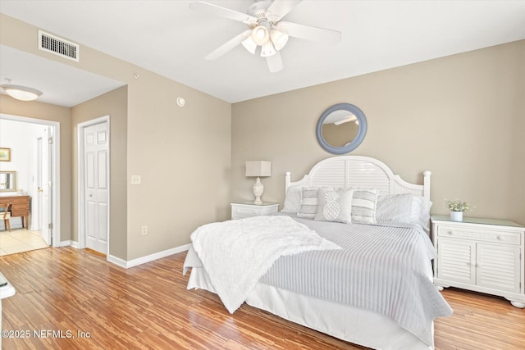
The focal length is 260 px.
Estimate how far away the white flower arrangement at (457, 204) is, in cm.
286.0
